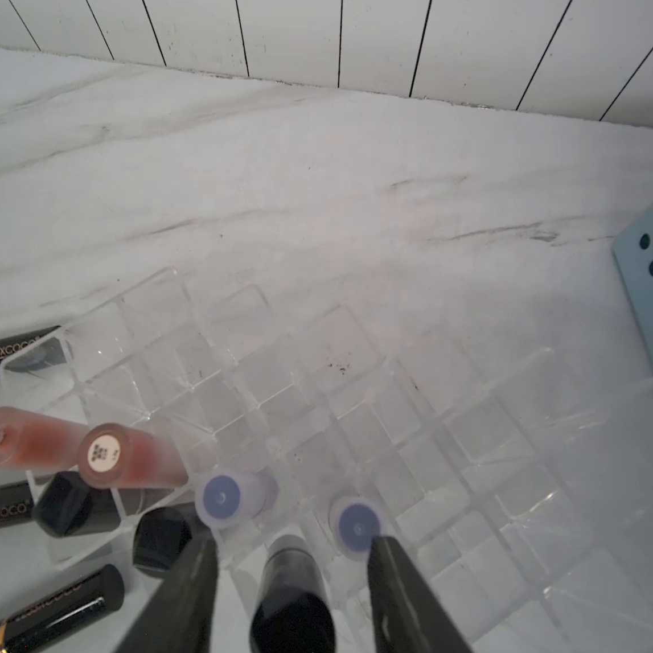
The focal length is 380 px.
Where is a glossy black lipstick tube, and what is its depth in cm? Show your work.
Pixel: (1, 647)
Endpoints: (21, 611), (40, 649)
Apparent span = √((40 - 21)² + (649 - 611)²) = 42 px
Actual span ≈ 1.9 cm
Depth = focal length · actual span / apparent span = 380 · 1.9 / 42 = 17.2 cm
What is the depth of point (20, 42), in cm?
34.9
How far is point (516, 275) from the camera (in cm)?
22.9
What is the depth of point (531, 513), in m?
0.19
